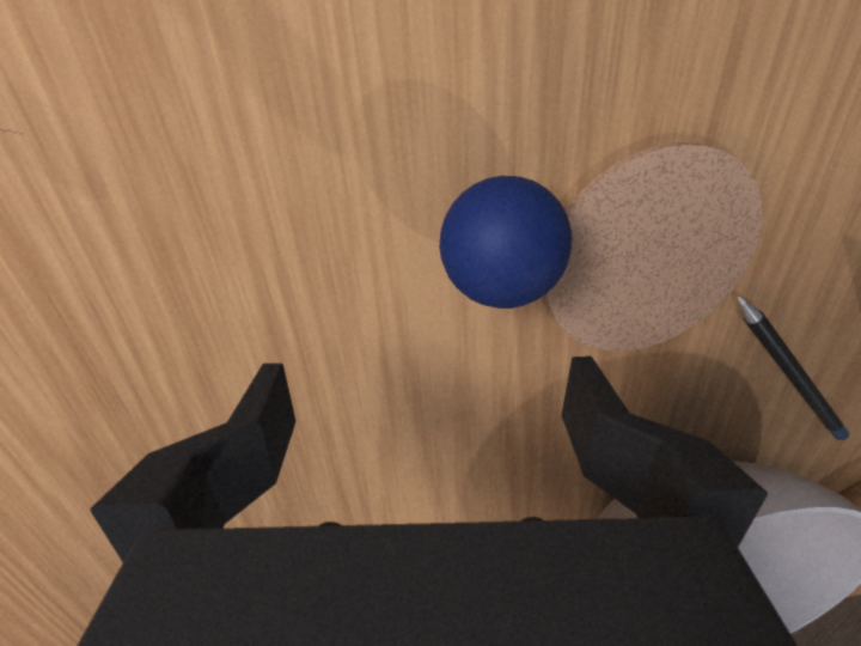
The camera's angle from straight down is 34°.
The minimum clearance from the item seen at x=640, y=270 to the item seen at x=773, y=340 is 0.6cm.
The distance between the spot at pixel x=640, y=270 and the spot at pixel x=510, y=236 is 8.5cm.
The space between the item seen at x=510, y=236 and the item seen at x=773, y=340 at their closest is 10.1cm.
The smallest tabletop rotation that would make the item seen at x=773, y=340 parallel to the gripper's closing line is 45°.
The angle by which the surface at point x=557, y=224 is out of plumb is 40°.
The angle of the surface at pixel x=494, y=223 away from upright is 41°.
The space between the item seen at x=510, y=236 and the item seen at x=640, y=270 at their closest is 1.1cm.
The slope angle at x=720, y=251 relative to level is 0°.
